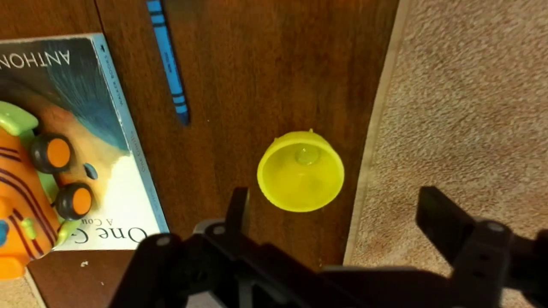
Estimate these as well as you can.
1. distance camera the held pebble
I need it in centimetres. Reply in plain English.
The camera can't see the held pebble from here.
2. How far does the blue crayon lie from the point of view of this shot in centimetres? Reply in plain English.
I'd say 20.6 cm.
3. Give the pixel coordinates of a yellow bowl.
(x=302, y=188)
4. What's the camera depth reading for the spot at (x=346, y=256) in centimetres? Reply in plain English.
That's 29.5 cm.
